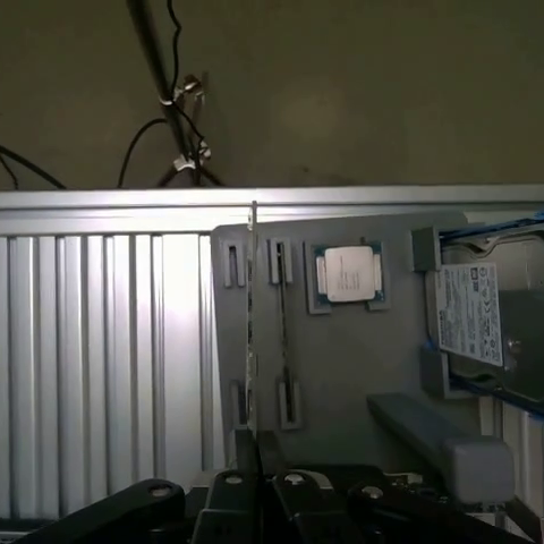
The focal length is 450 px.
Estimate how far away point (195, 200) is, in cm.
36.7
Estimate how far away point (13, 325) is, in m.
0.366
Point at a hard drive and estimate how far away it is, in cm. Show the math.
Position in the image: (510, 274)
Edge pixels: (502, 225), (505, 399)
Size in the image = sqrt((505 - 502)^2 + (399 - 225)^2) = 174 px
Actual size ≈ 10.1 cm
Depth = focal length * actual size / size in the image = 450 * 10.1 / 174 = 26.1 cm
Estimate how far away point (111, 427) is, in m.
0.363
